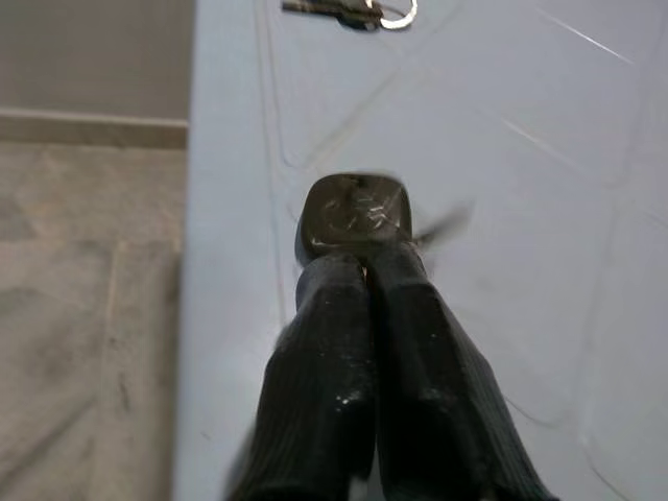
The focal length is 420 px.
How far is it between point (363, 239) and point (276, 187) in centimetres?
3.8

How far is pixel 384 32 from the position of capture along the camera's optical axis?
204mm

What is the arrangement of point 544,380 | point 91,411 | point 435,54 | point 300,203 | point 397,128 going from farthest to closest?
1. point 91,411
2. point 435,54
3. point 397,128
4. point 300,203
5. point 544,380

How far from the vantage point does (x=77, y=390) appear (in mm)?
789

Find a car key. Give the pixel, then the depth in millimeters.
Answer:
[356, 214], 125 millimeters

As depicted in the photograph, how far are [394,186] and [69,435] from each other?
0.884 meters

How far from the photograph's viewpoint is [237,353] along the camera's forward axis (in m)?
0.105

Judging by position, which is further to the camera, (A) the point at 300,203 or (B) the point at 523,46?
(B) the point at 523,46

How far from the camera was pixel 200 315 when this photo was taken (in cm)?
10.9

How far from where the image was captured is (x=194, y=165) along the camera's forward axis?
0.138 m

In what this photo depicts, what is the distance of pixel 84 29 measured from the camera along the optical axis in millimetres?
827

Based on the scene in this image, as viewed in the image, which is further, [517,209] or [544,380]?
[517,209]

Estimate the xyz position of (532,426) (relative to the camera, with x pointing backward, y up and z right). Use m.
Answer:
(-0.108, -0.048, 0.051)

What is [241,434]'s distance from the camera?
95mm

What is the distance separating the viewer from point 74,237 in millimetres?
892

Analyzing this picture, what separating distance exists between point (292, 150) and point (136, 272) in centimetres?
83.7

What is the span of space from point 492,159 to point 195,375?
13.3 centimetres

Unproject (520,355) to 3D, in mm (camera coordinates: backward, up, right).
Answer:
(-119, -32, 53)
